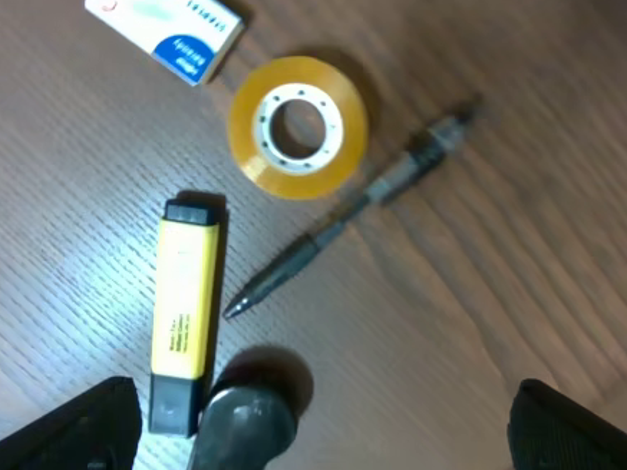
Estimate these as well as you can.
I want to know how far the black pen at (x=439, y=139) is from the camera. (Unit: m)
0.197 m.

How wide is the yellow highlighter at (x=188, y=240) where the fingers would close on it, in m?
0.025 m.

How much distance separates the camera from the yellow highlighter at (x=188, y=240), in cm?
20.3 cm.

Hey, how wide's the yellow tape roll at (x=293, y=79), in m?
0.055 m.

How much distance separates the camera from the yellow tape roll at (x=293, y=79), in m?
0.181 m.

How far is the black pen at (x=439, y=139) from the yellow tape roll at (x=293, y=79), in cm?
6.6 cm.

